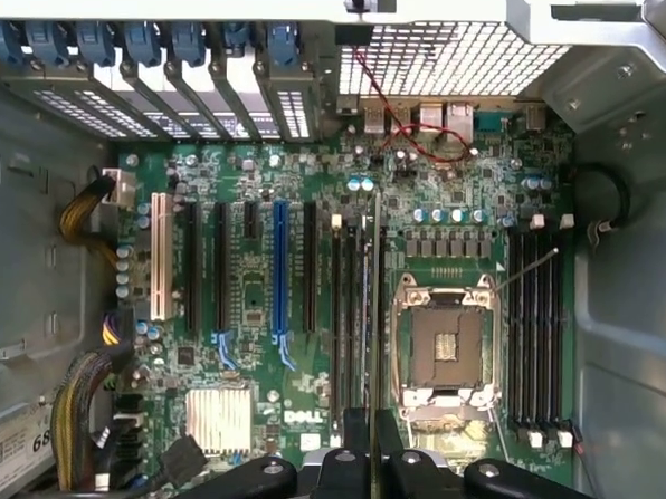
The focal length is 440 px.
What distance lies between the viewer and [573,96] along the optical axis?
239mm

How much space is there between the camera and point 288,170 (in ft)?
1.025

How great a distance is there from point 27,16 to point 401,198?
22.6 cm

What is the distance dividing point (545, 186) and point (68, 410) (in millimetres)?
322

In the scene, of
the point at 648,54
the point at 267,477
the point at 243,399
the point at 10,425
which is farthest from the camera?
the point at 243,399

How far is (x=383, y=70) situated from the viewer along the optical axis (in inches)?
9.46

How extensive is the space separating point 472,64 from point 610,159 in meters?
0.115

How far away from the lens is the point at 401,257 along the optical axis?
1.023 feet

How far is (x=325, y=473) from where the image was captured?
0.092 metres

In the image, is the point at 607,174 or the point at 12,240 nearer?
the point at 12,240

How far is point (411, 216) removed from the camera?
1.021 feet

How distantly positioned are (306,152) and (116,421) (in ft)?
0.745

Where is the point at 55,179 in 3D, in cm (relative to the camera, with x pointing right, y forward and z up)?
(-16.1, 25.3, 4.1)

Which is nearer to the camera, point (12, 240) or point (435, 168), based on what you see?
point (12, 240)

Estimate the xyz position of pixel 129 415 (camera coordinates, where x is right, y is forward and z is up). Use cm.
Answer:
(-14.2, 30.2, -11.6)

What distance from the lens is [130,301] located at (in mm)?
308

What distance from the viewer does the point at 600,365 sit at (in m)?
0.282

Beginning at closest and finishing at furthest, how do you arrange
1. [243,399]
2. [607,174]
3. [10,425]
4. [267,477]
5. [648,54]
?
[267,477] → [648,54] → [10,425] → [607,174] → [243,399]

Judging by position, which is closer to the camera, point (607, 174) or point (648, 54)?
point (648, 54)

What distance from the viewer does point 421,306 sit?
1.011 feet

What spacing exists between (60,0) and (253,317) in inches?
8.23

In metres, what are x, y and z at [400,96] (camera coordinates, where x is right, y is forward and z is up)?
(0.043, 0.278, 0.096)

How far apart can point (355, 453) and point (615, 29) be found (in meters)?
0.190
